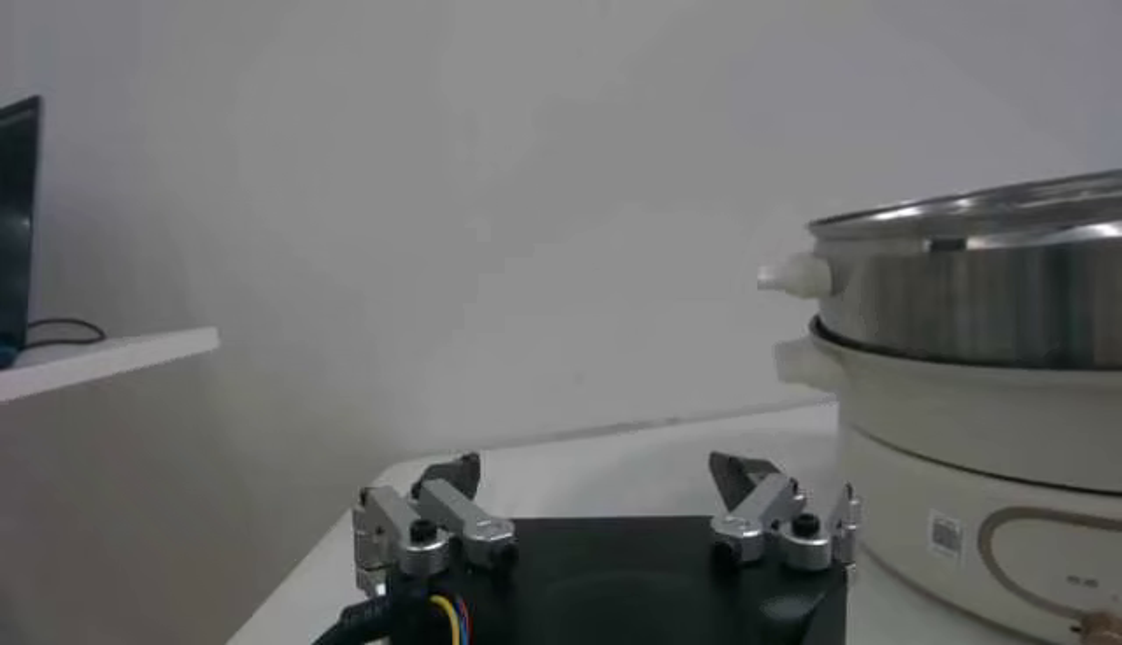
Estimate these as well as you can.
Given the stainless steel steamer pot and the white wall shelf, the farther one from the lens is the white wall shelf.
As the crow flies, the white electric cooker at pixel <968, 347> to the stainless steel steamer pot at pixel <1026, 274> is 4.1 cm.
